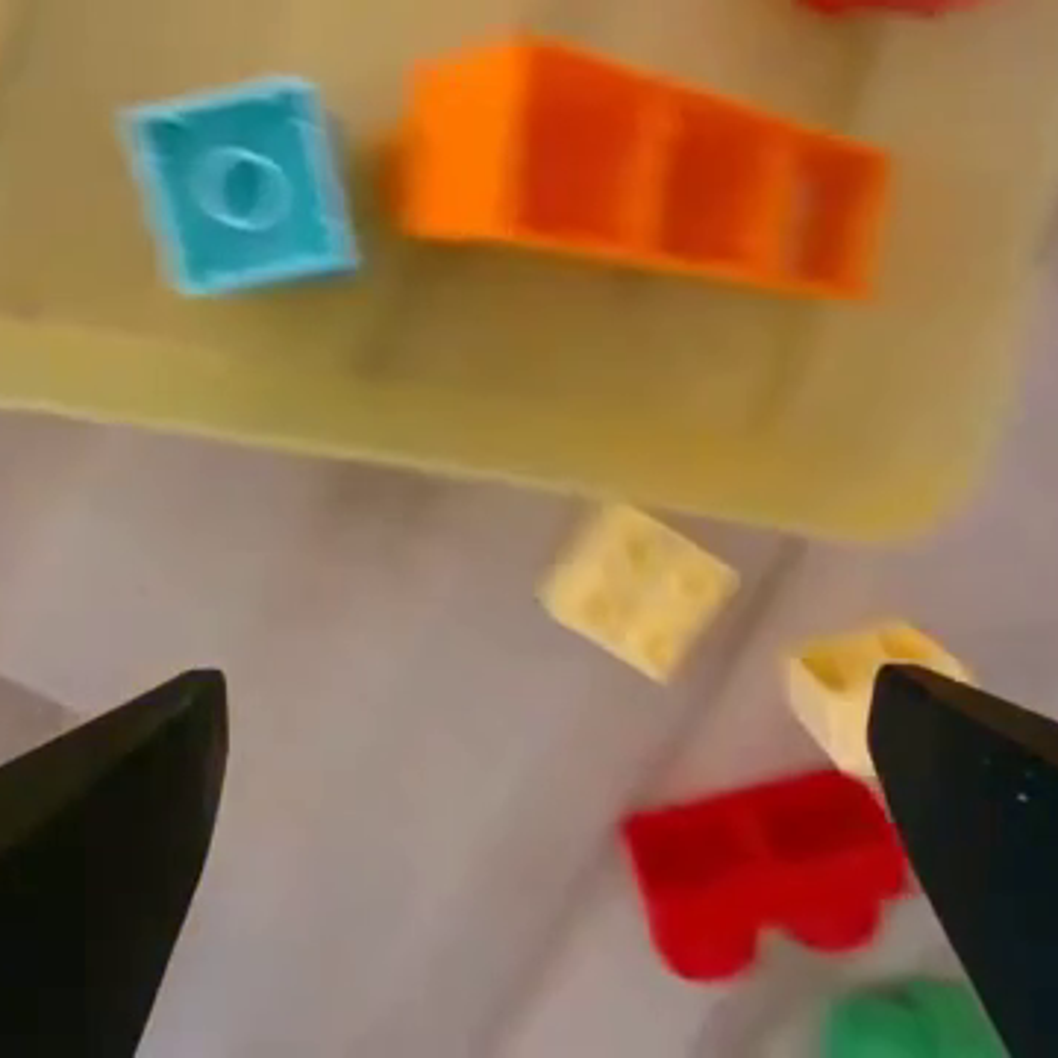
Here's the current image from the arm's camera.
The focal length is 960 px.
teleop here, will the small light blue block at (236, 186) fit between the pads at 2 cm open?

no

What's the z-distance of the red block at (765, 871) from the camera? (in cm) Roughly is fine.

about 22 cm

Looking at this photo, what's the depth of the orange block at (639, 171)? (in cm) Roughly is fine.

about 17 cm

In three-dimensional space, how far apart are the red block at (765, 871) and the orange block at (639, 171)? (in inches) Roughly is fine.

about 6 in

